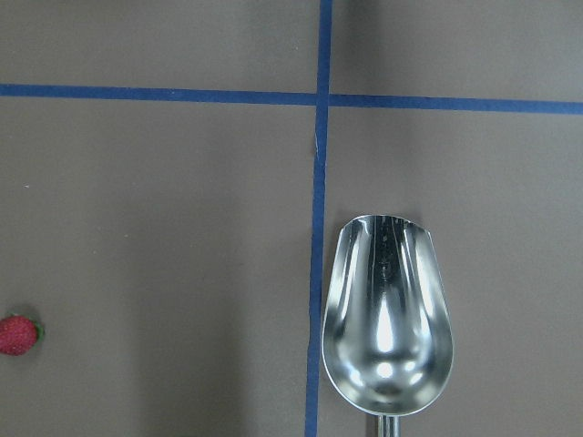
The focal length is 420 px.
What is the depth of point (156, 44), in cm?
34.8
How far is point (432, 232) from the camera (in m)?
0.350
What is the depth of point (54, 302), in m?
0.348
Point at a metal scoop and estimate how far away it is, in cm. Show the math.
Pixel: (387, 313)
Edge pixels: (322, 325), (450, 325)
Size in pixels = 450 − 322 = 128 px
Real size ≈ 10.1 cm
Depth = focal length × real size ÷ size in pixels = 420 × 10.1 ÷ 128 = 33.1 cm
